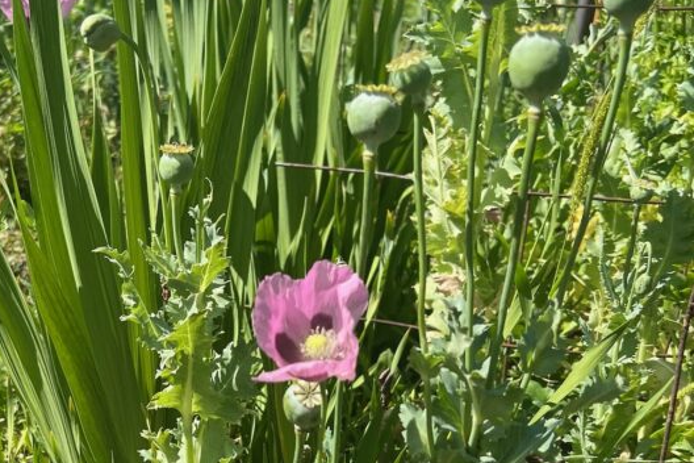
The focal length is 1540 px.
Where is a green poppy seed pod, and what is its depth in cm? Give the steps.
Pixel: (538, 66)
Edge pixels: (530, 105), (547, 32)
Size in the image = √((547 - 530)² + (105 - 32)²) = 75 px
Actual size ≈ 4.8 cm
Depth = focal length · actual size / size in the image = 1540 · 4.8 / 75 = 98.6 cm
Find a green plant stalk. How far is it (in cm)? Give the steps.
Pixel: (472, 180)
Edge pixels: (467, 367), (485, 12)
Size in the image = √((485 - 467)² + (367 - 12)²) = 355 px
Actual size ≈ 22.8 cm
Depth = focal length · actual size / size in the image = 1540 · 22.8 / 355 = 98.9 cm
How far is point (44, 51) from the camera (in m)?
1.274
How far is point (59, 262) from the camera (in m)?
1.291
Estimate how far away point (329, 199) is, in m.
1.725
